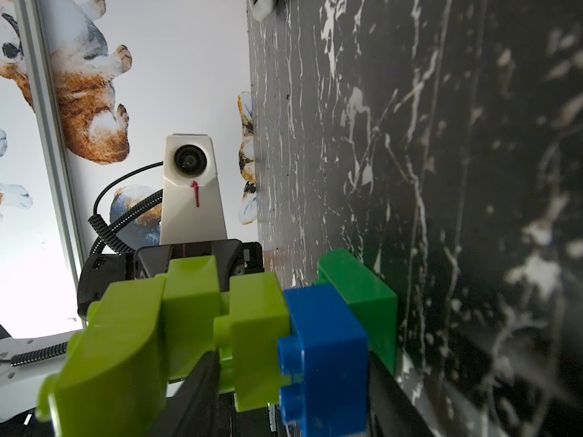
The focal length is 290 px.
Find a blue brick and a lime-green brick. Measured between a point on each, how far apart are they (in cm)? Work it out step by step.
Blue brick: pixel (322, 355), depth: about 7.7 cm
Lime-green brick: pixel (249, 331), depth: about 8.5 cm
Gap in the image plane: about 2.1 cm
Depth gap = 8.5 - 7.7 = 0.8 cm
Distance = sqrt(gap in the image plane^2 + depth gap^2) = sqrt(2.1^2 + 0.8^2) = 2.2 cm
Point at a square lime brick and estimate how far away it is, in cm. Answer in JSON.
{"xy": [190, 311], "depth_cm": 9.5}
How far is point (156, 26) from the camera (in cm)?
60.1
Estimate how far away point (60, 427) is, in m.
0.065
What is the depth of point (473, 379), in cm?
6.6
